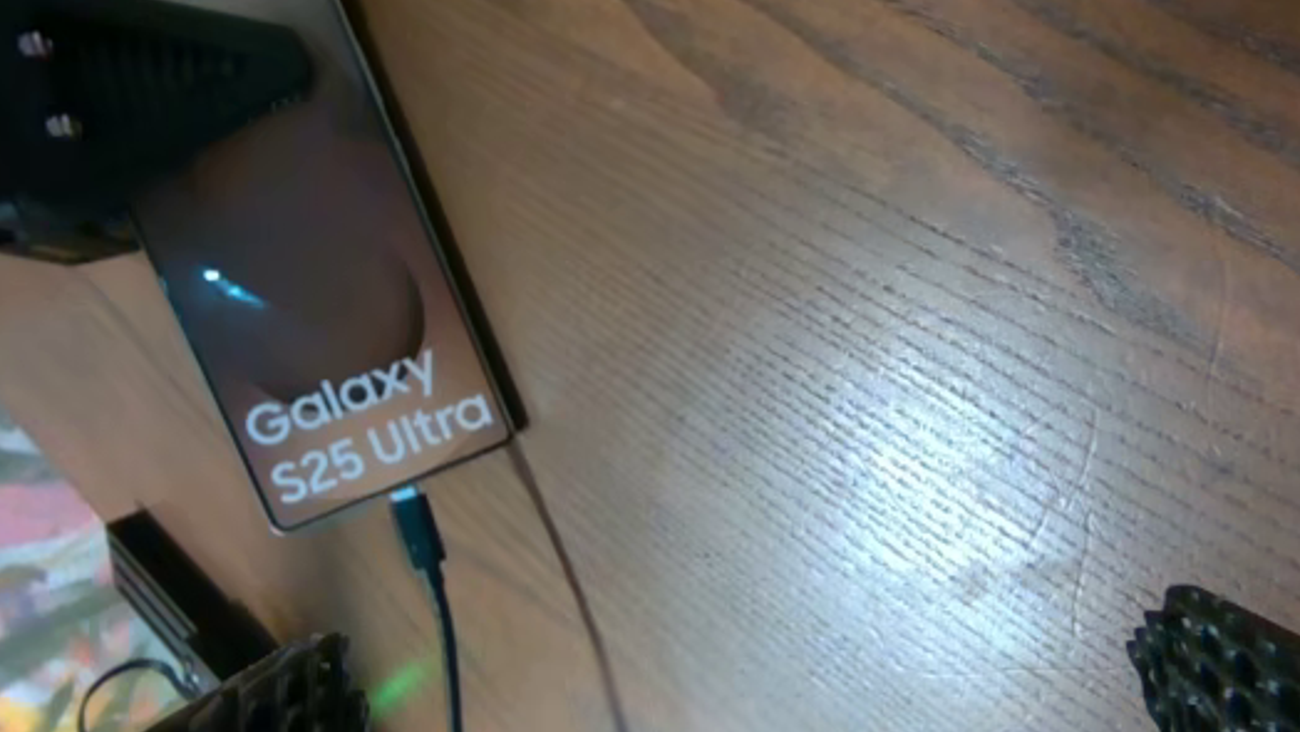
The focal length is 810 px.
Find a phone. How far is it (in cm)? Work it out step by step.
Position in the image: (286, 229)
Endpoints: (162, 280), (413, 179)
Span in the image = sqrt((413 - 162)**2 + (280 - 179)**2) = 271 px
Real span ~ 7.9 cm
Depth = focal length * real span / span in the image = 810 * 7.9 / 271 = 23.6 cm
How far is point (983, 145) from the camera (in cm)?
15.3
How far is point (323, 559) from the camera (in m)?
0.378
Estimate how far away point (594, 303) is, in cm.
22.4
